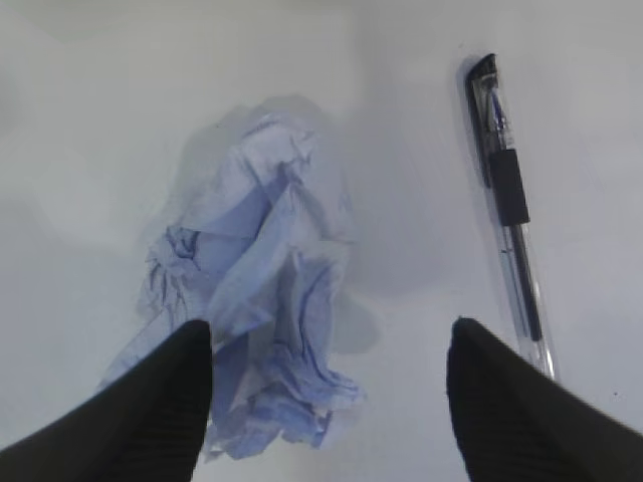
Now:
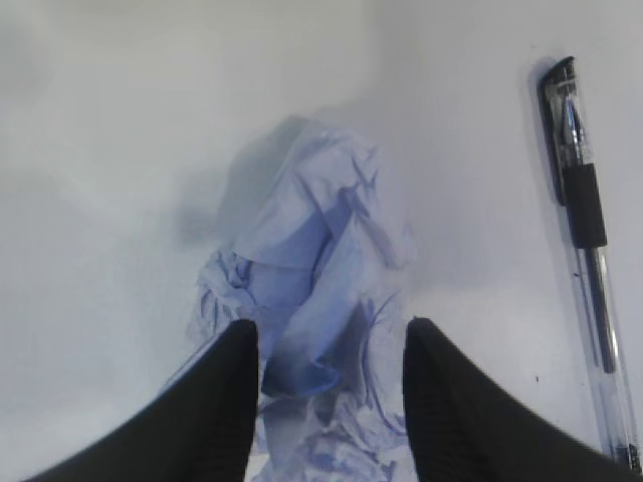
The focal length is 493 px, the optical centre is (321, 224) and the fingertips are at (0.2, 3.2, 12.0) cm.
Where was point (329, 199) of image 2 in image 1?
[268, 173]
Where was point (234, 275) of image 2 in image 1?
[180, 246]
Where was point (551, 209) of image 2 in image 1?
[480, 193]
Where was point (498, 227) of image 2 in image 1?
[433, 208]
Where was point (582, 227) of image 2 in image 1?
[506, 205]
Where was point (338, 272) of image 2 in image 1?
[271, 230]
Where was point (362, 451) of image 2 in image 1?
[298, 402]
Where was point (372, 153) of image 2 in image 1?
[309, 134]
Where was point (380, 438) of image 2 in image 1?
[314, 389]
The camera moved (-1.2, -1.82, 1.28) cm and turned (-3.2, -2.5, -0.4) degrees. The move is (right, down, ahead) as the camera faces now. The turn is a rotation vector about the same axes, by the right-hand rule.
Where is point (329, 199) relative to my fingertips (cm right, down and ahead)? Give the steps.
Same point in image 1: (268, 173)
Lens distortion: small
Without the rotation = (268, 173) rotated by (3.2, 2.5, 0.4) degrees = (290, 145)
Parallax in y = 145 − 199 = -54 px
Pixels from centre = 145 − 224 = -79 px
Depth = (focal length × move down − pixels from centre × move ahead) / parallax = (493 × (-1.82) − (-79) × 1.28) / (-54) = (-897.26 − (-101.12)) / (-54) = -796.14 / (-54) = 14.7 cm
Right of the camera = (x − centre x) × depth / focal length = (329 − 321) × 14.7 / 493 = 0.2 cm
Down from the camera = (y − centre y) × depth / focal length = (199 − 224) × 14.7 / 493 = -0.7 cm
Offset = (right, down, depth) − fingertips = (0.2, -0.7, 14.7) − (0.2, 3.2, 12.0) = (0.0, -3.9, 2.7) cm
Between the fingers? no
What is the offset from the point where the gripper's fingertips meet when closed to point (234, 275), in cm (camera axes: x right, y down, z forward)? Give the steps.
Same point in image 1: (180, 246)
Lens distortion: small
Without the rotation = (180, 246) rotated by (3.2, 2.5, 0.4) degrees = (203, 217)
Parallax in y = 217 − 275 = -58 px
Pixels from centre = 217 − 224 = -7 px
Depth = (focal length × move down − pixels from centre × move ahead) / parallax = (493 × (-1.82) − (-7) × 1.28) / (-58) = (-897.26 − (-8.96)) / (-58) = -888.3 / (-58) = 15.3 cm
Right of the camera = (x − centre x) × depth / focal length = (234 − 321) × 15.3 / 493 = -2.7 cm
Down from the camera = (y − centre y) × depth / focal length = (275 − 224) × 15.3 / 493 = 1.6 cm
Offset = (right, down, depth) − fingertips = (-2.7, 1.6, 15.3) − (0.2, 3.2, 12.0) = (-2.9, -1.6, 3.3) cm
Between the fingers? no
